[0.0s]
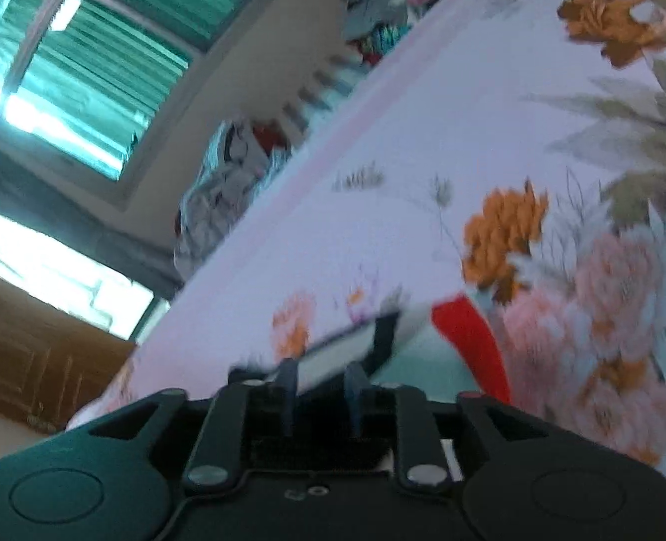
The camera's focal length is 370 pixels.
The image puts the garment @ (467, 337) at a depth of 15.3 centimetres.
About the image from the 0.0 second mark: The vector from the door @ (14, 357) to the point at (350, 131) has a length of 247.6 centimetres.
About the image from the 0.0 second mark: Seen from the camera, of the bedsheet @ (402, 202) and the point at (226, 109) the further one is the point at (226, 109).
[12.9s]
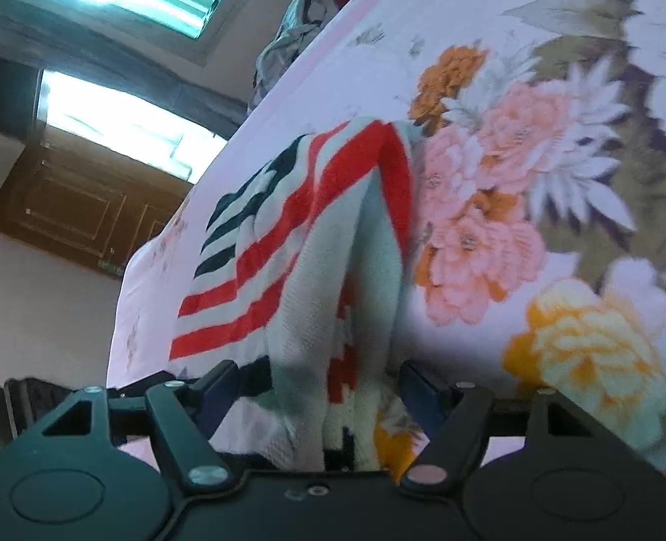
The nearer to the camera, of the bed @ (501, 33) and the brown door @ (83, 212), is the bed.
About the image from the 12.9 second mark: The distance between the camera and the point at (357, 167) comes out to 16.9 centimetres.
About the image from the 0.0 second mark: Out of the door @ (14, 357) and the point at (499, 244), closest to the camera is the point at (499, 244).
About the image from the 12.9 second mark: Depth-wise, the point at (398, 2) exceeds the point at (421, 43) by 4.4 centimetres.
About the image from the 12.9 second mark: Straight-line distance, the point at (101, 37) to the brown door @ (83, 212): 117.9 centimetres.
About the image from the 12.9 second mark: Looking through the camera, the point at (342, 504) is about 4.9 centimetres away.
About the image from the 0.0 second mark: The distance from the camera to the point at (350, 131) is 34.1 centimetres.
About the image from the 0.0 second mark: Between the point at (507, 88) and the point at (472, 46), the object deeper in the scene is the point at (472, 46).
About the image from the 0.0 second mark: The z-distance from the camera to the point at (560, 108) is 17.6 centimetres.
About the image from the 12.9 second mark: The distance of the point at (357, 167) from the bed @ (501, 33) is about 11.5 centimetres.
